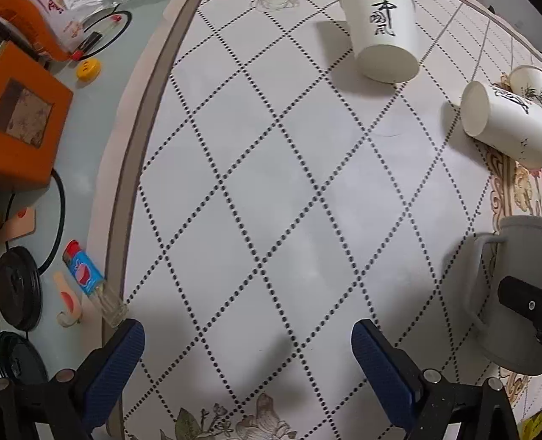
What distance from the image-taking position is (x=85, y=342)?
163 millimetres

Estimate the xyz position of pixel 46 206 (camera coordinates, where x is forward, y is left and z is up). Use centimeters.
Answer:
(18.7, 22.0, 2.1)

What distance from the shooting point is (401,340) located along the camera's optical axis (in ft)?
0.525

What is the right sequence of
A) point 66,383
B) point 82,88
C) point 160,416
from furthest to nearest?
point 82,88, point 160,416, point 66,383

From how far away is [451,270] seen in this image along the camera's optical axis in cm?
16.7

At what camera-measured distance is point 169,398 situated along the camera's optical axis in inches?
6.07

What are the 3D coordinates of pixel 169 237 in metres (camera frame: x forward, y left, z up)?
(0.175, 0.072, -0.012)

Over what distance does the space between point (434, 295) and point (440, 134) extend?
136mm

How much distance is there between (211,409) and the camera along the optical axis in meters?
0.153

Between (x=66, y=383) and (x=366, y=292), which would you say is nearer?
(x=66, y=383)

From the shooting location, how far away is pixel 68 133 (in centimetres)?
19.9

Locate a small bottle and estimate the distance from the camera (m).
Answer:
[91, 285], 0.163 m

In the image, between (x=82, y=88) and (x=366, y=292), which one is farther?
(x=82, y=88)

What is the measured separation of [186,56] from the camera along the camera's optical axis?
0.202m

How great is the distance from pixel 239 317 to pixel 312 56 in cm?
22.3

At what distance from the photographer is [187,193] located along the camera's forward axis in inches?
7.08

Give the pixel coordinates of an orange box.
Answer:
[6,128]

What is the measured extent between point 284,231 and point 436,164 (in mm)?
141

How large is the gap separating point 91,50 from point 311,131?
29.9 cm
